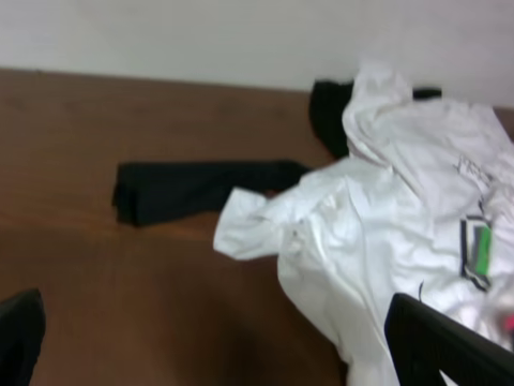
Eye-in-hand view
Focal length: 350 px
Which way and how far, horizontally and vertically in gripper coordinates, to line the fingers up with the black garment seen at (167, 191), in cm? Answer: left by 5.4; down by 8.8
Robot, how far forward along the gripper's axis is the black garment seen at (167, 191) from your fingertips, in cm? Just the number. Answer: 27.6
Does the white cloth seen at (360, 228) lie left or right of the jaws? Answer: right
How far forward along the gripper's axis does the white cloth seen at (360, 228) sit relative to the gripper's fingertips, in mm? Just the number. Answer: 231
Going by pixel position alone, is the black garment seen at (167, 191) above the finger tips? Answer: yes
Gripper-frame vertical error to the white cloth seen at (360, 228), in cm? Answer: down by 10.8
